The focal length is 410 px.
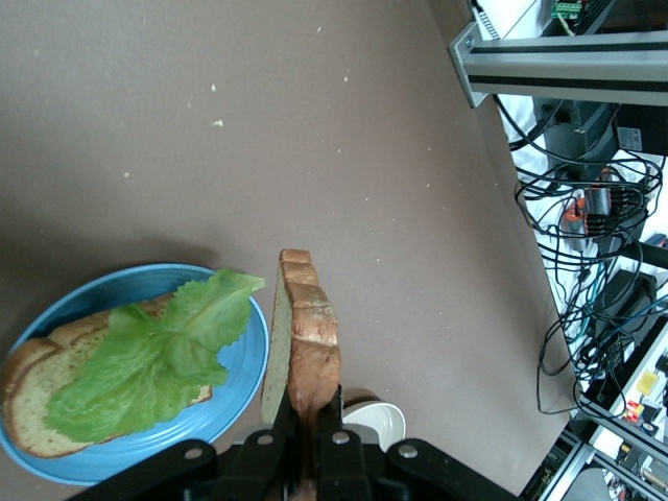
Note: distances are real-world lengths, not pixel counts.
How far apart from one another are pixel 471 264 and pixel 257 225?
36.0cm

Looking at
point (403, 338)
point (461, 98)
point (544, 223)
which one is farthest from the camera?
point (544, 223)

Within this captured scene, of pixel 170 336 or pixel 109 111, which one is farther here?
pixel 170 336

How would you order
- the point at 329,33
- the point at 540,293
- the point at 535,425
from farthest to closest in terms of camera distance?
the point at 535,425, the point at 540,293, the point at 329,33

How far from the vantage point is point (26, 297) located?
0.277 m

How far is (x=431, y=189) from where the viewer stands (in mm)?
484

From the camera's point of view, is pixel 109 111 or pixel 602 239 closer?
pixel 109 111

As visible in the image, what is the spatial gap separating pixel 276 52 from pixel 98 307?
23.6 cm

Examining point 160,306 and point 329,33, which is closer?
point 160,306

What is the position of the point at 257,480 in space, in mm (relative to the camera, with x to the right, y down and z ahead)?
(-18, 51, 92)

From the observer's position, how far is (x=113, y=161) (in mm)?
278

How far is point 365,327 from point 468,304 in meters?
0.213

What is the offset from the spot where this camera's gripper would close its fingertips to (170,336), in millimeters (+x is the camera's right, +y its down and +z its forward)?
(-114, -1, 137)

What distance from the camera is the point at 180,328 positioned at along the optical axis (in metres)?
0.302

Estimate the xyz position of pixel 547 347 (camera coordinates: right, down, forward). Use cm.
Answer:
(48.3, 21.2, 92.6)

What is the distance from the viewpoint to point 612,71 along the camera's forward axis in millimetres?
330

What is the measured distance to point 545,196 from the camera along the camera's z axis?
636 millimetres

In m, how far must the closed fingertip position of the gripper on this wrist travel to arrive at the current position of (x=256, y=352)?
0.235

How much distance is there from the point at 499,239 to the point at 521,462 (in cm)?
84.8

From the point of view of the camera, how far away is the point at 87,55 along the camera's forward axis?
0.816 ft

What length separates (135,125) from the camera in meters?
0.278

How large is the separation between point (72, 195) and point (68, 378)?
0.125 metres

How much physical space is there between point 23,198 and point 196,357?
0.156 m

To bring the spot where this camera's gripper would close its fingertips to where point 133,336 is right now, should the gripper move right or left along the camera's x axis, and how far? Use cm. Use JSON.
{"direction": "left", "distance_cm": 13.5}

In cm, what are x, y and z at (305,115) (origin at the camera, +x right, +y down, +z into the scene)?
(-2.8, -12.1, 35.1)

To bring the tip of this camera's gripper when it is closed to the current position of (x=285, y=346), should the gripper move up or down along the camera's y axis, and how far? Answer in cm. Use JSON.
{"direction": "up", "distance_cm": 3.0}

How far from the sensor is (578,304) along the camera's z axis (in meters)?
0.921
